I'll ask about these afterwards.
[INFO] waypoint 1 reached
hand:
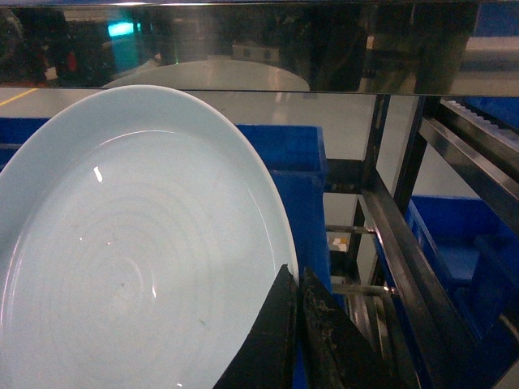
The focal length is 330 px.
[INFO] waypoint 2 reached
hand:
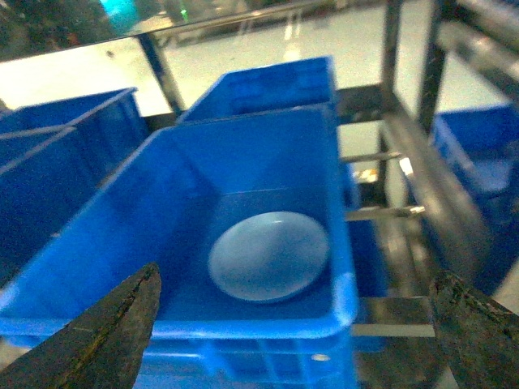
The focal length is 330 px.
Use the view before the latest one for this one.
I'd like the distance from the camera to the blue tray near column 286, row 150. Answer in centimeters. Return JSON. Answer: {"estimate_cm": 101.2}
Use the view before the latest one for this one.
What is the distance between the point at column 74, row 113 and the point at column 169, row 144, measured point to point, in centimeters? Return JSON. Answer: {"estimate_cm": 4.7}
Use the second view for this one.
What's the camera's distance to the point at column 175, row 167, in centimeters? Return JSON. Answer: {"estimate_cm": 64.1}
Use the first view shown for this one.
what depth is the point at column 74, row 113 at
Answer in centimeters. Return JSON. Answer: {"estimate_cm": 14.4}
